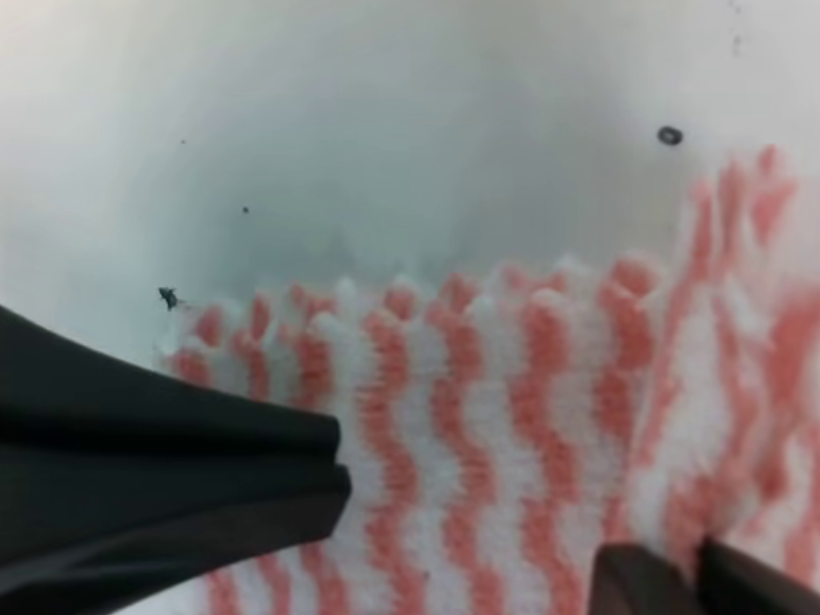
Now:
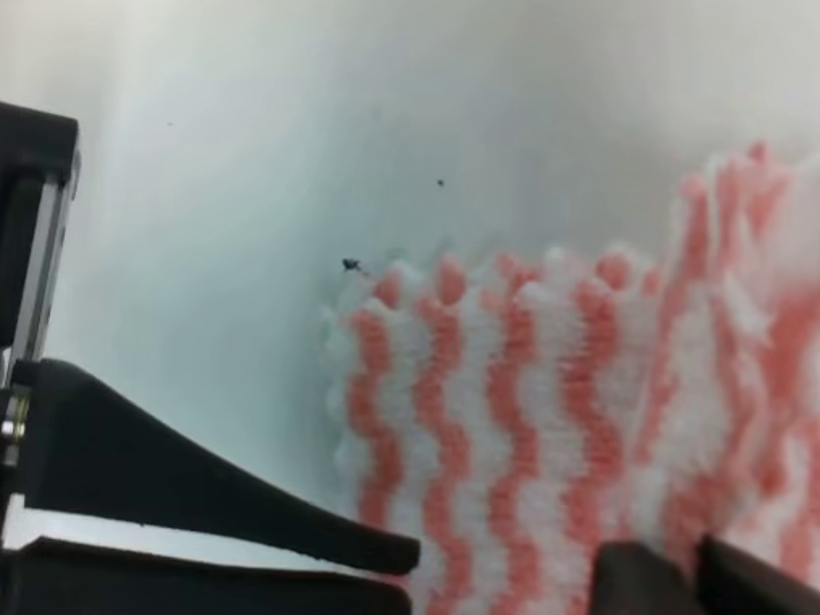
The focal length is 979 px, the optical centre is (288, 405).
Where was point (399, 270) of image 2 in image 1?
[221, 303]
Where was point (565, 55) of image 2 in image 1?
[359, 90]
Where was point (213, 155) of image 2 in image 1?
[36, 194]
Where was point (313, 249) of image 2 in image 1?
[137, 285]
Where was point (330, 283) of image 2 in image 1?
[154, 318]
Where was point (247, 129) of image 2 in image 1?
[67, 168]
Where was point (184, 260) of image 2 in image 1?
[14, 300]
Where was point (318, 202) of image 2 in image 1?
[139, 238]
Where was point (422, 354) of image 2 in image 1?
[242, 385]
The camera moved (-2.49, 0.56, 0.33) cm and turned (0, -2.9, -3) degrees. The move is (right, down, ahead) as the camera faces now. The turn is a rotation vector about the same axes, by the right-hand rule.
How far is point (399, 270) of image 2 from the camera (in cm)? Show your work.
In image 1: (221, 303)
Lens distortion: small
Corrected for the turn = (221, 303) rotated by (0, 2.9, 3) degrees = (276, 301)
Parallax in x = 276 − 399 = -123 px
Pixels from centre = 276 − 288 = -12 px
Depth = (focal length × move right − pixels from centre × move ahead) / parallax = (979 × (-2.49) − (-12) × 0.33) / (-123) = (-2437.71 − (-3.96)) / (-123) = -2433.75 / (-123) = 19.8 cm
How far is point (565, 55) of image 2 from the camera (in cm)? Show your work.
In image 1: (359, 90)
Lens distortion: small
Corrected for the turn = (359, 90) rotated by (0, 2.9, 3) degrees = (426, 94)
Parallax in x = 426 − 565 = -139 px
Pixels from centre = 426 − 288 = 138 px
Depth = (focal length × move right − pixels from centre × move ahead) / parallax = (979 × (-2.49) − 138 × 0.33) / (-139) = (-2437.71 − 45.54) / (-139) = -2483.25 / (-139) = 17.9 cm
